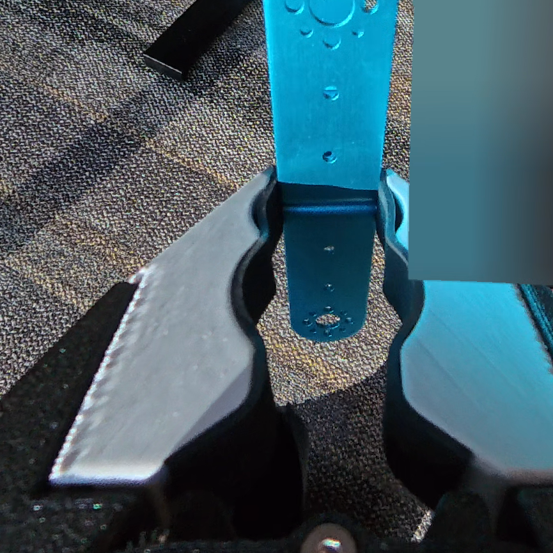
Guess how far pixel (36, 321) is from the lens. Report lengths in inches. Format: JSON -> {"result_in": 27.6}
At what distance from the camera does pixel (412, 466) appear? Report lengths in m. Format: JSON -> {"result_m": 0.076}
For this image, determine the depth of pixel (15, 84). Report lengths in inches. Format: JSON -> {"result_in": 33.2}
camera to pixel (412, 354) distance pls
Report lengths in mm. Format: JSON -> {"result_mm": 79}
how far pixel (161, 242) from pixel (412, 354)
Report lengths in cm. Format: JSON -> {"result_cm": 68.6}
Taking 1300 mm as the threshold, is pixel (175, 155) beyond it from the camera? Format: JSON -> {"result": false}
